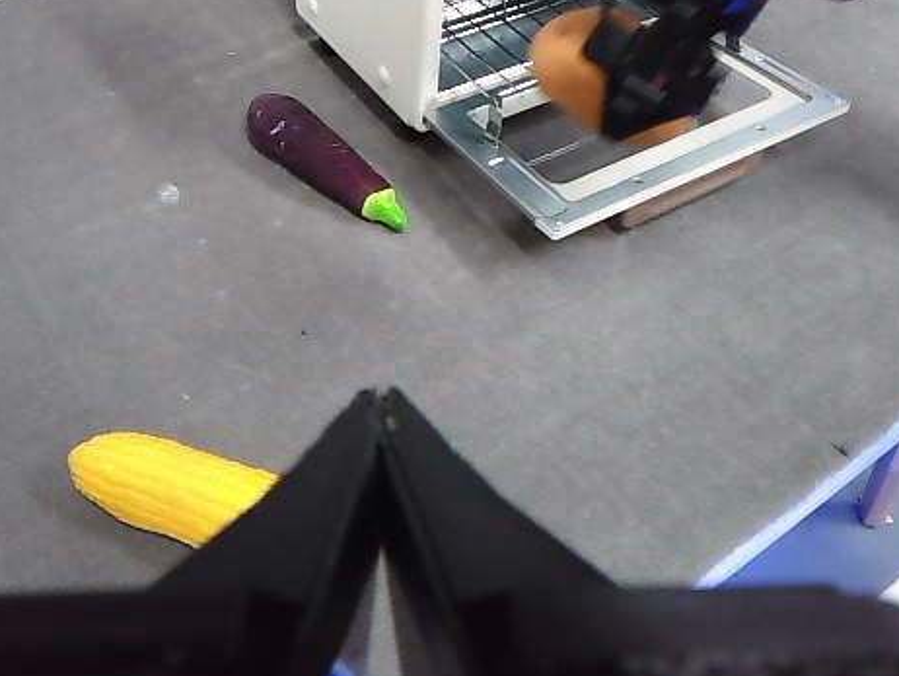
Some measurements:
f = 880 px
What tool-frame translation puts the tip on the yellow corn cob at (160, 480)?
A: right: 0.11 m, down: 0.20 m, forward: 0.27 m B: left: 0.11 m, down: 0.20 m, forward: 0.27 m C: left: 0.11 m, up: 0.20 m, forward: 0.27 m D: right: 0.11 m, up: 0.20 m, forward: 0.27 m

B

